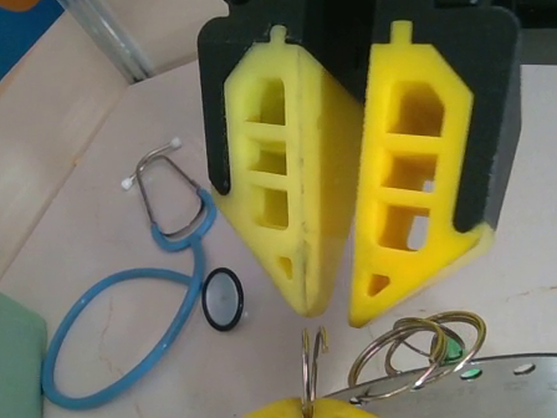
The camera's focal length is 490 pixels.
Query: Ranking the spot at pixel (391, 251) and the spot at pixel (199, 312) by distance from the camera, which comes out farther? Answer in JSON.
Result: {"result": "spot at pixel (199, 312)"}
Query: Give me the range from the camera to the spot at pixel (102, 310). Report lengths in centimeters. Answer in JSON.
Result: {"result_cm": 44.2}
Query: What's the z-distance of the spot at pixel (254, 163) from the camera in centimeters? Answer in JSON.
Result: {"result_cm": 11.3}
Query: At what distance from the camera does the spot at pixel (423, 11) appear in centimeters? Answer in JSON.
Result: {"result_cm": 8.7}
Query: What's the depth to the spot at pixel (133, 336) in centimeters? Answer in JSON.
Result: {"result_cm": 39.7}
